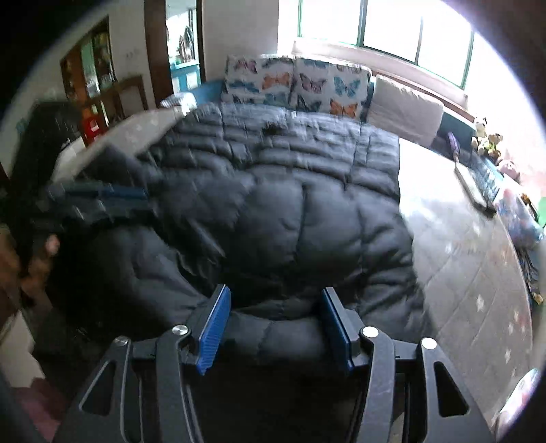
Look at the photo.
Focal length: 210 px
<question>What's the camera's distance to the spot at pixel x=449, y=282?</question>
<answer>6.9 inches</answer>
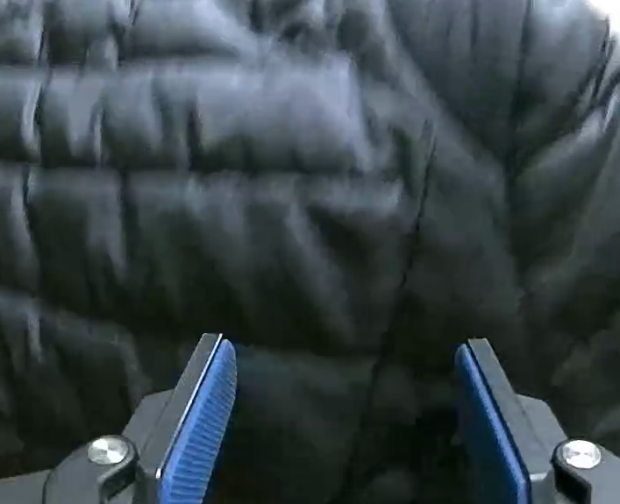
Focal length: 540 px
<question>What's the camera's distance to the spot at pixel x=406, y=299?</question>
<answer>5.0 inches</answer>
